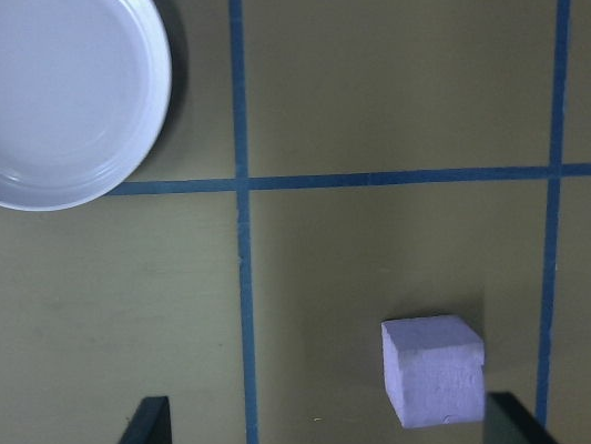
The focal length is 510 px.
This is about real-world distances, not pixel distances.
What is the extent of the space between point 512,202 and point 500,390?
161 millimetres

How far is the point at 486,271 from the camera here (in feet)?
1.345

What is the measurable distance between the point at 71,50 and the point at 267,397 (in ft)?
1.025

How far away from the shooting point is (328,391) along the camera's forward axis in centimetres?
42.5

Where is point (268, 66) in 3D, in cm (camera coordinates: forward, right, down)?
(38.3, -2.0, -11.7)

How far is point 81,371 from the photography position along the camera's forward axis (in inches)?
16.56

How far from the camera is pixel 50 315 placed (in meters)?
0.413

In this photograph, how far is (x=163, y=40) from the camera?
0.359 m

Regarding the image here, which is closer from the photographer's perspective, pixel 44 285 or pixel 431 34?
pixel 431 34

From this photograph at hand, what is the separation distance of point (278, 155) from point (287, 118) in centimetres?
2.9

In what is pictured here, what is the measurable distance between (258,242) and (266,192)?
4.0 cm

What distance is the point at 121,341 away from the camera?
1.367 feet

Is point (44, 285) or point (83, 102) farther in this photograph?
point (44, 285)

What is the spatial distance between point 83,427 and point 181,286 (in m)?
0.150

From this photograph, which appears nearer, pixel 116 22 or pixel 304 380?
pixel 116 22

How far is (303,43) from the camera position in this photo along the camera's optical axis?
1.248 ft

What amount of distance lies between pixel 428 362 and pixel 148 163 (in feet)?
0.830

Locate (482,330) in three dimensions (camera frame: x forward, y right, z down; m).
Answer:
(0.418, 0.151, 0.087)

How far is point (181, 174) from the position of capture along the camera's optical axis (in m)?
0.395

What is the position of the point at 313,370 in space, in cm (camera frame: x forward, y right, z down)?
(42.2, 1.4, 12.1)

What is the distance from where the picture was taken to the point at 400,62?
383 millimetres
